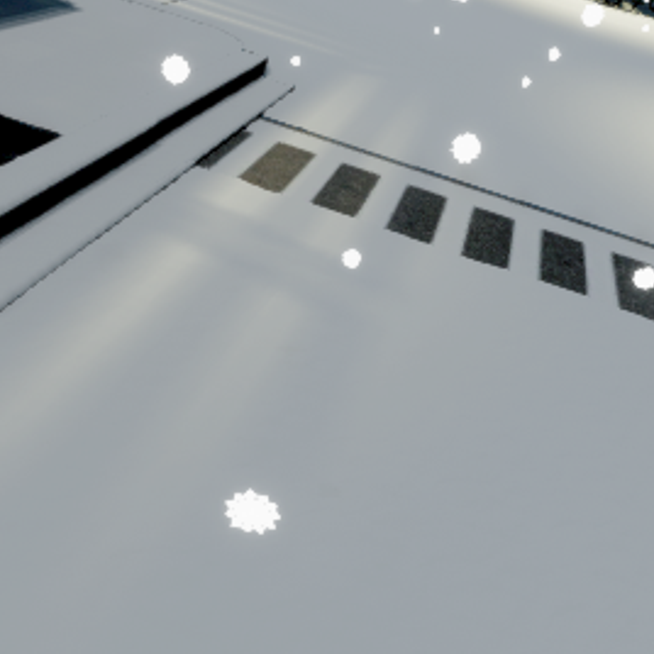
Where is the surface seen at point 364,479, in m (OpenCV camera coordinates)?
(0.19, 0.81, 4.01)

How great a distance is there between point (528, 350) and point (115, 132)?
3.68m

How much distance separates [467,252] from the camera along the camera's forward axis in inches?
282

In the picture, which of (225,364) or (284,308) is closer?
(225,364)

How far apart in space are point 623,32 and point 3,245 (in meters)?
22.8

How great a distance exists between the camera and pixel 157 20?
405 inches

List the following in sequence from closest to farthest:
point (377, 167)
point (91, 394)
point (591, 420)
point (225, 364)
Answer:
1. point (91, 394)
2. point (225, 364)
3. point (591, 420)
4. point (377, 167)

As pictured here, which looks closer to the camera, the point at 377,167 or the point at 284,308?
the point at 284,308

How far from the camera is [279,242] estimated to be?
6247mm

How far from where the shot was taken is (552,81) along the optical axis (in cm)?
1504

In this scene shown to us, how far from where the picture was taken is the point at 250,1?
14.4 metres

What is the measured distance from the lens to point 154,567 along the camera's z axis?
3.13m

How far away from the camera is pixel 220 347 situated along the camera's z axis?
4754 millimetres

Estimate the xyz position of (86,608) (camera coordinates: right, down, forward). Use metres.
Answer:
(-0.95, 1.11, 2.87)

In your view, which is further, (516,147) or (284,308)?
(516,147)

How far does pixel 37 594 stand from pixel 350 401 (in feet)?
7.30

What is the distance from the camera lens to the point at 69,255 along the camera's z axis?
5123mm

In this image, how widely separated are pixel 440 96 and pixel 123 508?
9.72 meters

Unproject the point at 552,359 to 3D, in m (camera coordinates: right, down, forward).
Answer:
(1.58, 0.28, 5.74)

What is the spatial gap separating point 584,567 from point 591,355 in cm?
241

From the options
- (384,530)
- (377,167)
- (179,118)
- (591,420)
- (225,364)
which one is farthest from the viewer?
(377,167)

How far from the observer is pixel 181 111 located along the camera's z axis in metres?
7.66

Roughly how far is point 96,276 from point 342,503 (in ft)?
7.71
